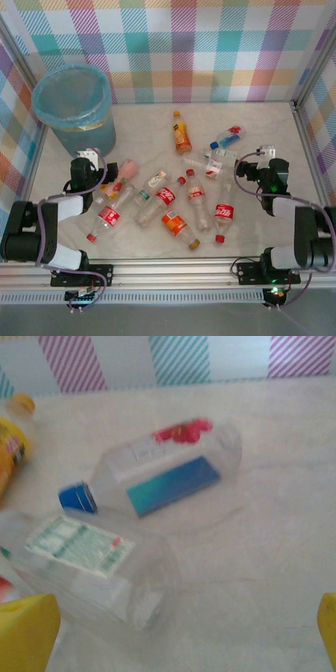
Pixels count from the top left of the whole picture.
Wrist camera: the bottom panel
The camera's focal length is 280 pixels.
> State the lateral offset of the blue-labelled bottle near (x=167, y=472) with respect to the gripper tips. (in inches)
Approximately 0.7in to the left.
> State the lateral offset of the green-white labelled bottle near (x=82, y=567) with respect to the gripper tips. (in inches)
Approximately 2.3in to the left.
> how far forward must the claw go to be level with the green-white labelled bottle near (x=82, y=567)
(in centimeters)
5.2cm ahead.
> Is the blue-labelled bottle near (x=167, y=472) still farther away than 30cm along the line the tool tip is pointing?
no
